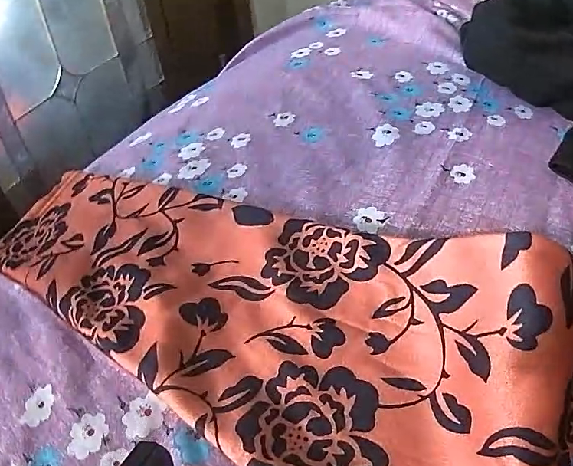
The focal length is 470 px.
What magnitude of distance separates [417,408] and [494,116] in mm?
277

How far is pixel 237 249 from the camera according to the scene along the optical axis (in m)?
0.299

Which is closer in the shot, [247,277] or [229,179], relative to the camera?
[247,277]

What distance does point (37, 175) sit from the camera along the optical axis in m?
0.707

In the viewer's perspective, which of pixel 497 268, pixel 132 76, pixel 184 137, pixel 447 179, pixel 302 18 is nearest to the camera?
pixel 497 268

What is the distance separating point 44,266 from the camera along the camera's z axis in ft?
1.021

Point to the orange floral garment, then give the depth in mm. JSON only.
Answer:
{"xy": [342, 366], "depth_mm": 221}

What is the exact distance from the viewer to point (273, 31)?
0.585 m

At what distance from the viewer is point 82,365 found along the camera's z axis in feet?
0.837

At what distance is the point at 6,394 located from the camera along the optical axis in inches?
9.77

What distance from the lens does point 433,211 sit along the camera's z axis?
305 mm

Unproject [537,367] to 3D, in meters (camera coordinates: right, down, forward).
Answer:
(0.103, 0.054, 0.169)

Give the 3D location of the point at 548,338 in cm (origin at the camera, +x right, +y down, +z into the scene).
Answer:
(11.0, 4.2, 17.3)

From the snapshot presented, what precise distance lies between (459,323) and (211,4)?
0.848 meters

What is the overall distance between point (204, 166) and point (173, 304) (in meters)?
0.156

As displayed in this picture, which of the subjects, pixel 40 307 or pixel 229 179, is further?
pixel 229 179

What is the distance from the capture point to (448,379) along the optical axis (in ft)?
0.645

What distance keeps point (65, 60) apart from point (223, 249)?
0.583m
